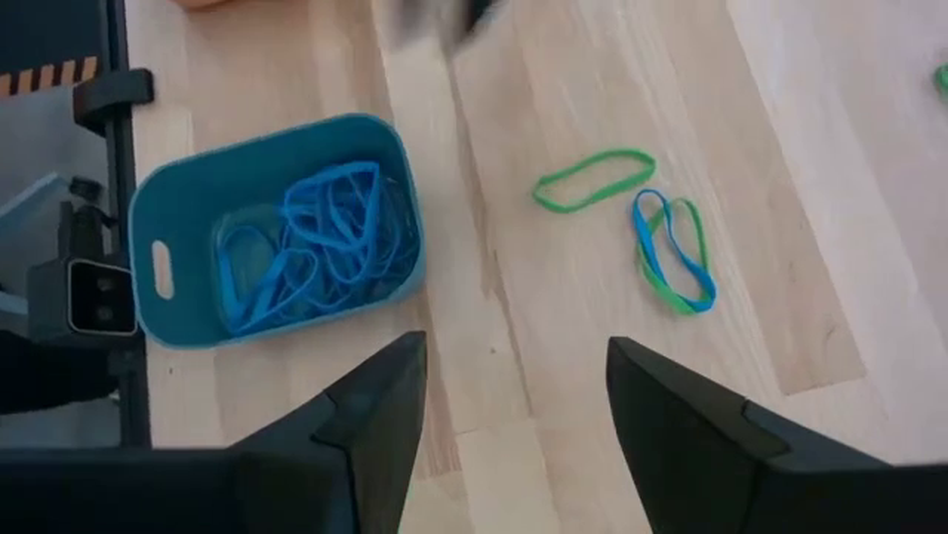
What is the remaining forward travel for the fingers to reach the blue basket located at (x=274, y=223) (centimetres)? Approximately 20 centimetres.
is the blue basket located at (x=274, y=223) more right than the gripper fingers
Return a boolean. False
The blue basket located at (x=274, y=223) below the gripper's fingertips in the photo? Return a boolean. False.
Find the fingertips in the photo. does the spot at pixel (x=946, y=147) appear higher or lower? Higher.
